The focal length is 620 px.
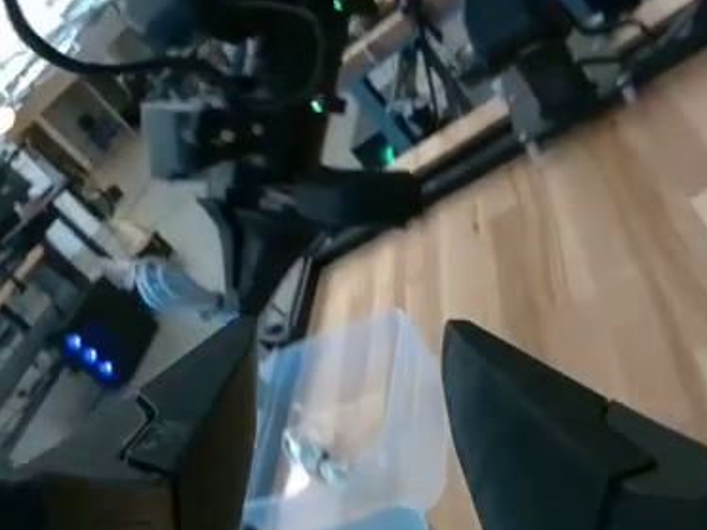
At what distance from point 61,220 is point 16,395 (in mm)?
1259

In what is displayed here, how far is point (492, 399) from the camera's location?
0.285 ft

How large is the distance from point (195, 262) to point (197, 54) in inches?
163.31

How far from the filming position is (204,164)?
0.316m

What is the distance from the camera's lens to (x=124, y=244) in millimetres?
4373

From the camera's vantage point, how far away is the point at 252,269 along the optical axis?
1.204 ft

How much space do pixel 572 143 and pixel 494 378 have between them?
632 millimetres

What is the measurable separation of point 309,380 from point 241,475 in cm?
58.9

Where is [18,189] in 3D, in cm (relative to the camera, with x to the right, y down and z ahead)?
(-225.6, -50.5, 396.1)

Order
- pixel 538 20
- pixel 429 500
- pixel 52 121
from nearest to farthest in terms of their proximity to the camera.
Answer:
1. pixel 429 500
2. pixel 538 20
3. pixel 52 121

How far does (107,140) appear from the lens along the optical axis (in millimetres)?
5042

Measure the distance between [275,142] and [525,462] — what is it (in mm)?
285

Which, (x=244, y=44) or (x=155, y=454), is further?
(x=244, y=44)

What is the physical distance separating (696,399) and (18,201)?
4.341 metres

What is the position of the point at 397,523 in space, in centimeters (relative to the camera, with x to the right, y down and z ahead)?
(2.4, 14.7, 35.7)

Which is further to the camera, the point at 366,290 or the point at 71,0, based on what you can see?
the point at 71,0

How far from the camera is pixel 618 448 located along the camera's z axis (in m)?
0.065

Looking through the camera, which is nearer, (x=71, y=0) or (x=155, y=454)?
(x=155, y=454)

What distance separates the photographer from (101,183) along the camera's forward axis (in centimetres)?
488.1

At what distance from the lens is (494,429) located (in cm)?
8.7

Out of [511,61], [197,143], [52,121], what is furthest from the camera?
[52,121]

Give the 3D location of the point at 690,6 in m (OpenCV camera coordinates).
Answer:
(0.332, -0.255, 0.624)

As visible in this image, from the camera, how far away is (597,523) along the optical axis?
0.064 meters
